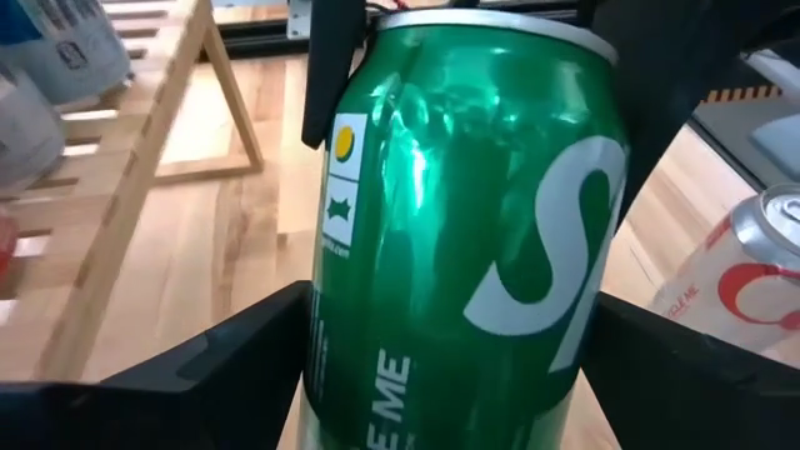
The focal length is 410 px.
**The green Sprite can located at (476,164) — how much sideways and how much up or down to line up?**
In its own frame, the gripper should go toward the green Sprite can located at (476,164) by 0.002 m to the right and 0.043 m up.

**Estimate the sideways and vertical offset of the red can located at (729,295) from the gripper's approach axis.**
The alignment correction needed for the red can located at (729,295) in the tool frame is 0.172 m to the right and 0.057 m down.

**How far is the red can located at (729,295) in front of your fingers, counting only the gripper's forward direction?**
Moving straight along its axis, the tool tip reaches the level of the red can located at (729,295) after 0.103 m.

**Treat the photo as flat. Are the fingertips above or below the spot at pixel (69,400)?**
In the photo, the fingertips are above the spot at pixel (69,400).

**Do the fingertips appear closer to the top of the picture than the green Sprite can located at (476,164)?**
No.

